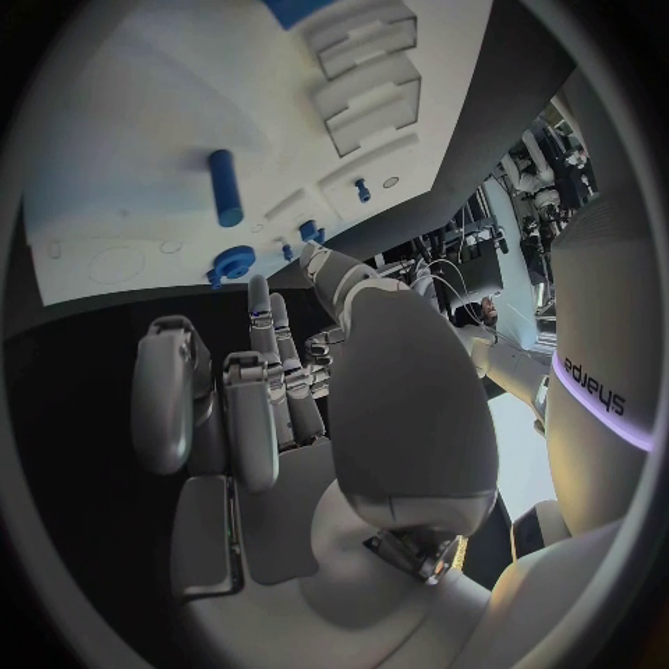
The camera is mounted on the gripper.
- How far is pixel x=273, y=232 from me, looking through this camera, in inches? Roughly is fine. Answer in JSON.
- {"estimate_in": 9}
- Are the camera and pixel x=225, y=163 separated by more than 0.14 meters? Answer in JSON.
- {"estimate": false}
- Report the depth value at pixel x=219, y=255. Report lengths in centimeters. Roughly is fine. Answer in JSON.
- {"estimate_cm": 22}
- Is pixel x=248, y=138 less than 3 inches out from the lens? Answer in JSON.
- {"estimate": false}
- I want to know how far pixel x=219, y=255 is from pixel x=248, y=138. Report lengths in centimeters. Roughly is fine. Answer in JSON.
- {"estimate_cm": 15}
